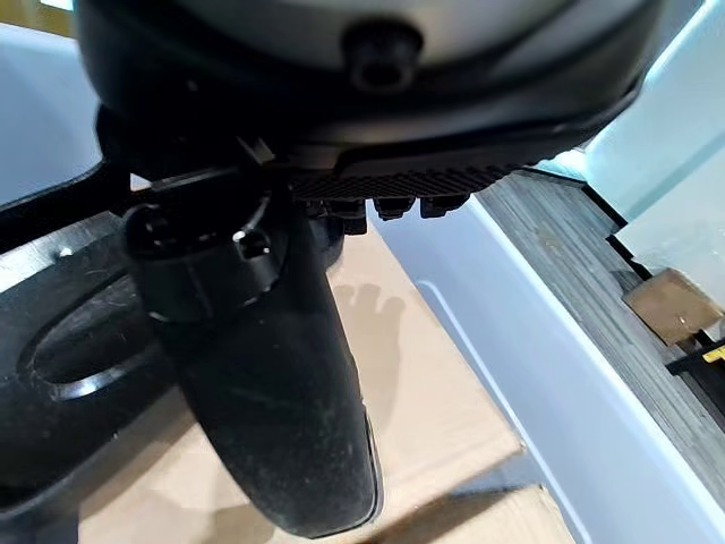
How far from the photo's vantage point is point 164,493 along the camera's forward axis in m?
0.14

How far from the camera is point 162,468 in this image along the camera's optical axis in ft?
0.48

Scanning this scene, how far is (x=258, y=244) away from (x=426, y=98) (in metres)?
0.03

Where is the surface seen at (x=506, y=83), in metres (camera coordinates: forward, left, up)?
(0.046, -0.020, 0.027)

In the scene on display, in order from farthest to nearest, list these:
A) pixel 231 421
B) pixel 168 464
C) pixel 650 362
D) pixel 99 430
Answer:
1. pixel 650 362
2. pixel 168 464
3. pixel 99 430
4. pixel 231 421

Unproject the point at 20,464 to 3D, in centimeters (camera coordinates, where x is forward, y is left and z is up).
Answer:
(7.8, 7.9, -4.2)

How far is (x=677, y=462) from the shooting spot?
18.5 centimetres

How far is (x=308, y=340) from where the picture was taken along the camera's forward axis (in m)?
0.06

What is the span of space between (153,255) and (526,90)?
5.8 centimetres

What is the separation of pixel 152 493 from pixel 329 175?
0.16m

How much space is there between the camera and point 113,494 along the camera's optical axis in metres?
0.13

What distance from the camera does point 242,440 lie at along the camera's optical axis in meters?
0.07

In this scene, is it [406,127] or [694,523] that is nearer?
[406,127]

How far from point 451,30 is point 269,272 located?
0.135 ft

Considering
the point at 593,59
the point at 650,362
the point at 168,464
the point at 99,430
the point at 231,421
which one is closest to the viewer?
the point at 593,59

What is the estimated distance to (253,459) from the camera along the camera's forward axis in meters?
0.07

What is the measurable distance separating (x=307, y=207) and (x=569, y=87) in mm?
47

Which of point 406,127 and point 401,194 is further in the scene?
point 401,194

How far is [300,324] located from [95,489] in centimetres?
8.9

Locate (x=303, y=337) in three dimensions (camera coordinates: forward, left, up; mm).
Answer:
(63, 11, -10)

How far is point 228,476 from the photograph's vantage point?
0.15 m

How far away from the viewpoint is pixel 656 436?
19.3 centimetres

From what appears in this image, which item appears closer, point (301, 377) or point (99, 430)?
point (301, 377)
